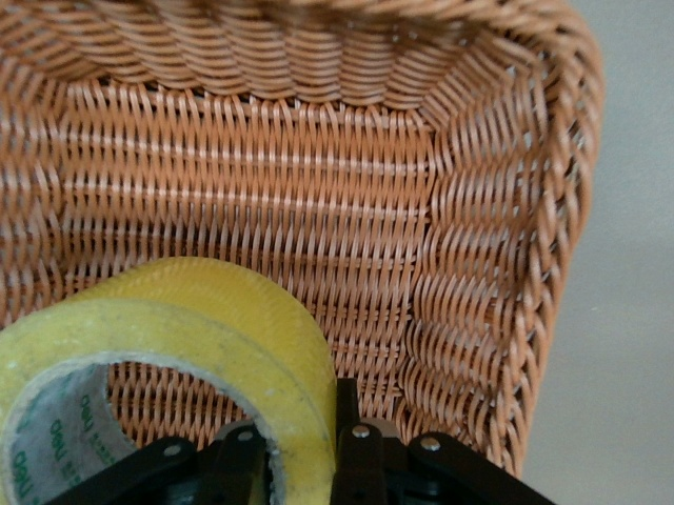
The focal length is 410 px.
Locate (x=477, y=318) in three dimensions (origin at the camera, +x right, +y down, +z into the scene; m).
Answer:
(0.054, 0.025, 0.160)

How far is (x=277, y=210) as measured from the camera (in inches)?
7.40

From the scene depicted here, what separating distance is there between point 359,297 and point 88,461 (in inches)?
4.82

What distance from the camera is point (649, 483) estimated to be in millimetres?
223

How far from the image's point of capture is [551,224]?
0.13 metres

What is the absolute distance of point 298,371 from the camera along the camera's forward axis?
106 millimetres

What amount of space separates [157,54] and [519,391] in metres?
0.19

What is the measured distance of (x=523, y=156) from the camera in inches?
5.59

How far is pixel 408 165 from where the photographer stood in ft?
0.61

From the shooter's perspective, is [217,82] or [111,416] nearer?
[111,416]

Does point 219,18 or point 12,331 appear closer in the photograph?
point 12,331

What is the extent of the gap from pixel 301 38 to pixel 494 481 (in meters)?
0.15

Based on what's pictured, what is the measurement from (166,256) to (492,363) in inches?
5.87

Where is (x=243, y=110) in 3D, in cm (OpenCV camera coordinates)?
(-4.3, -6.4, 18.1)

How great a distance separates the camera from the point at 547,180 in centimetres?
13.3

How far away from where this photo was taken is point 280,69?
0.541 feet

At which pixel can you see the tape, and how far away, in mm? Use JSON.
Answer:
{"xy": [190, 337], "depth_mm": 96}

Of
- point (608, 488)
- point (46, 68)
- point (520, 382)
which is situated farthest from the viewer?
point (608, 488)
